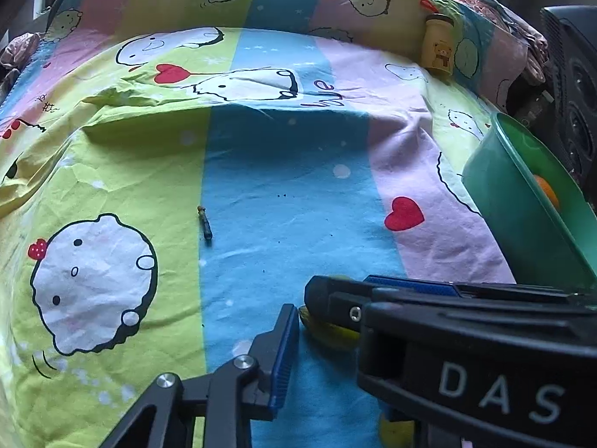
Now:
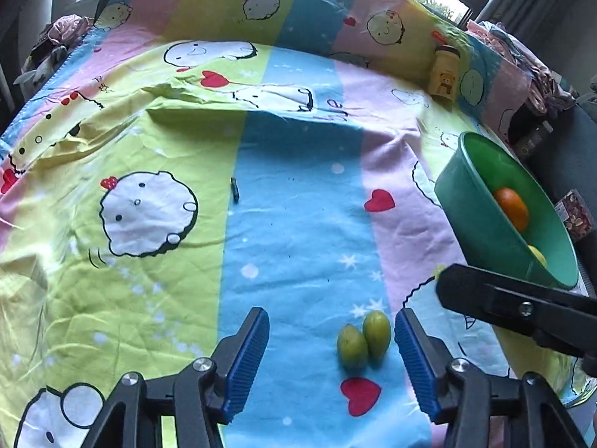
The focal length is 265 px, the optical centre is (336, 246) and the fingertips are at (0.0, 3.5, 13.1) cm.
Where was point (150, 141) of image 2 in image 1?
[86, 173]
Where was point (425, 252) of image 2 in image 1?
[468, 278]
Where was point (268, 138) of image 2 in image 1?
[243, 141]
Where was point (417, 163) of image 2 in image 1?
[441, 156]
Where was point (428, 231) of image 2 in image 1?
[469, 249]
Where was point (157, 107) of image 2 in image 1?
[94, 121]
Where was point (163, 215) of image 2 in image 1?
[111, 284]
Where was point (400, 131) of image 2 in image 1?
[411, 113]
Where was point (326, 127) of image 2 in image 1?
[320, 117]
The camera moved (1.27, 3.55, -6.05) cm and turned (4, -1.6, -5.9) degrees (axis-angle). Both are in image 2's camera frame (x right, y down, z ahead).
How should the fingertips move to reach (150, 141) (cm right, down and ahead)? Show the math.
In image 1: (86, 173)
Lens distortion: too large to triangulate
Depth ≈ 16.9 cm
Right of the camera ≈ -15.7 cm
Down from the camera ≈ -8.8 cm
Offset = (right, down, depth) - fingertips = (-15.7, -8.8, 16.9) - (0.0, 3.5, 13.1) = (-15.7, -12.3, 3.8) cm
Between the fingers? no
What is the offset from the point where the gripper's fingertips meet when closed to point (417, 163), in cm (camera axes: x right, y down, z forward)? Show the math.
In image 1: (441, 156)
Lens distortion: too large to triangulate
Depth ≈ 25.7 cm
Right of the camera ≈ 8.4 cm
Down from the camera ≈ -8.6 cm
Offset = (right, down, depth) - fingertips = (8.4, -8.6, 25.7) - (0.0, 3.5, 13.1) = (8.4, -12.1, 12.6) cm
Between the fingers? no
